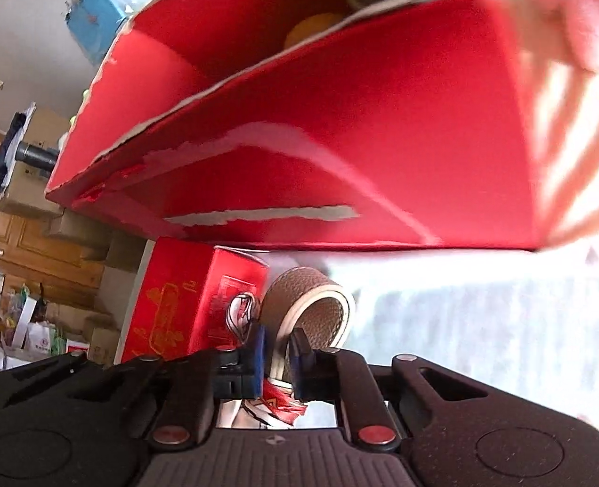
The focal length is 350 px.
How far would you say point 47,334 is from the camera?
1.64 meters

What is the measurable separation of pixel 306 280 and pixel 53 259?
2588 mm

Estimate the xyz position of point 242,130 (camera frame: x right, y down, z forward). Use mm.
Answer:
(-16, -32, 95)

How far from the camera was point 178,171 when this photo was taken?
0.13 m

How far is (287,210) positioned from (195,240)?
0.371ft

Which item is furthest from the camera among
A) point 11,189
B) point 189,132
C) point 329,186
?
point 11,189

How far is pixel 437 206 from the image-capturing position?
120mm

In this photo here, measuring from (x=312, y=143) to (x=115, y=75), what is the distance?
275 millimetres

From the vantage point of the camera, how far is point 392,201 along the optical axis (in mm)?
123

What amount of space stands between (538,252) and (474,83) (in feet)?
0.35

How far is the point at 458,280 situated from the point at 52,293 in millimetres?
2630

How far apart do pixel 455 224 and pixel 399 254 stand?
0.159 ft

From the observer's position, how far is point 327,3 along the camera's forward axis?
22.9cm

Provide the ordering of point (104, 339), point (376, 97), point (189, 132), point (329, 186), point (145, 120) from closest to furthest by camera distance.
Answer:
point (376, 97)
point (189, 132)
point (329, 186)
point (145, 120)
point (104, 339)

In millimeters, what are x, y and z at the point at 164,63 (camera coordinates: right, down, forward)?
(-135, -185, 307)

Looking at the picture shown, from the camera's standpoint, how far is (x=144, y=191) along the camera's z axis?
16.1 cm

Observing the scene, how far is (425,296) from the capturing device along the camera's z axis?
0.16 meters

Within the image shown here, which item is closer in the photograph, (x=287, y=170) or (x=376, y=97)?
(x=376, y=97)

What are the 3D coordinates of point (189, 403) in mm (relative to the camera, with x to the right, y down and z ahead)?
(-22, 33, 64)

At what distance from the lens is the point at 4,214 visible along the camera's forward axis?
1.77m

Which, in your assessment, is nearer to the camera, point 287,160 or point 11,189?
point 287,160

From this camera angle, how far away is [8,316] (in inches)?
65.46

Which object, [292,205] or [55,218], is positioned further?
[55,218]
